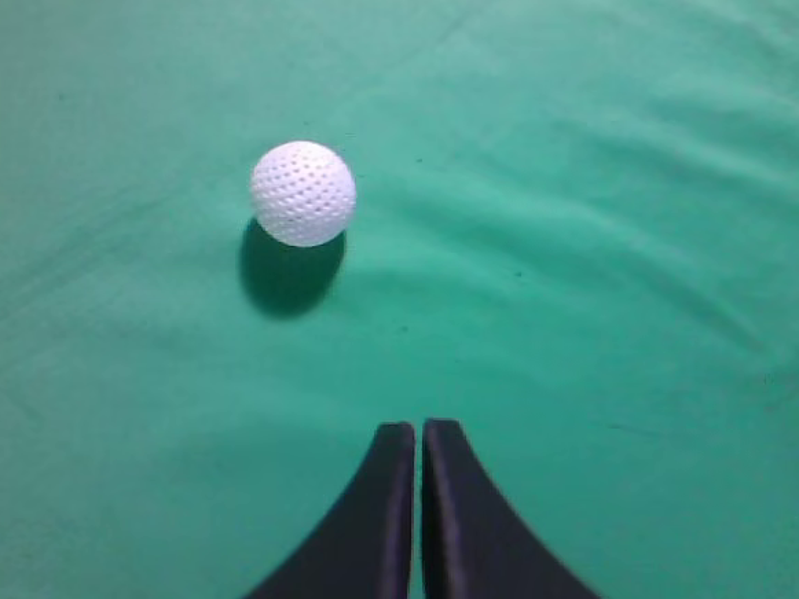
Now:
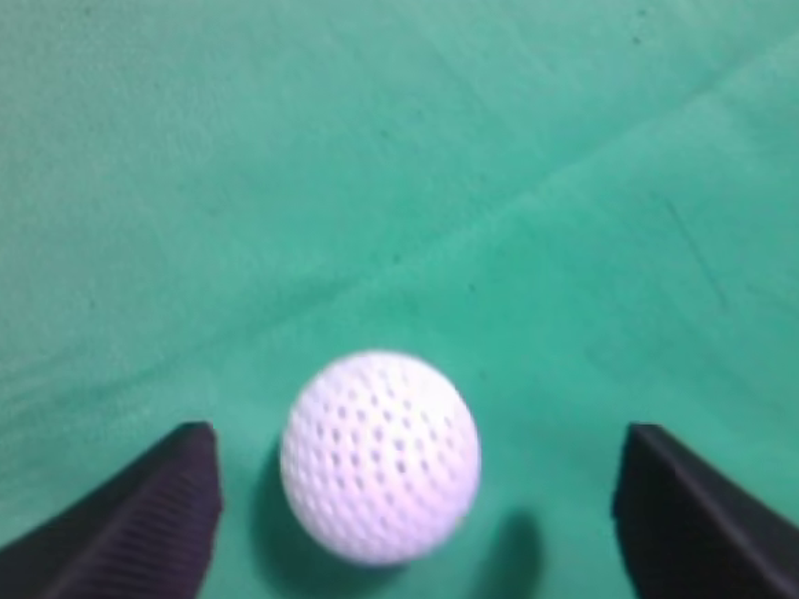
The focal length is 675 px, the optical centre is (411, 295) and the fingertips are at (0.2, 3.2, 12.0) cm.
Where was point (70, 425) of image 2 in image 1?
[132, 226]
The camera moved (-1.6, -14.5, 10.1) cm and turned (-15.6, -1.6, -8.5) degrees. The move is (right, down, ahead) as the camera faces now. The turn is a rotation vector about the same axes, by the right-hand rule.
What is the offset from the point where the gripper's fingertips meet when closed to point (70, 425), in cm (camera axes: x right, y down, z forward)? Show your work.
In image 1: (132, 226)
Lens distortion: small
With the camera's turn undone = (132, 226) rotated by (15.6, 1.6, 8.5) degrees = (162, -11)
Parallax in y = -11 − 425 = -436 px
Pixels from centre = -11 − 295 = -306 px
Depth = (focal length × move down − pixels from centre × move ahead) / parallax = (675 × (-14.5) − (-306) × 10.1) / (-436) = (-9787.5 − (-3090.6)) / (-436) = -6696.9 / (-436) = 15.4 cm
Right of the camera = (x − centre x) × depth / focal length = (70 − 411) × 15.4 / 675 = -7.8 cm
Down from the camera = (y − centre y) × depth / focal length = (425 − 295) × 15.4 / 675 = 3.0 cm
From the fingertips = (right, down, depth) − fingertips = (-7.8, 3.0, 15.4) − (0.2, 3.2, 12.0) = (-8.0, -0.2, 3.4) cm
Would closing now pinch that exact spot? no
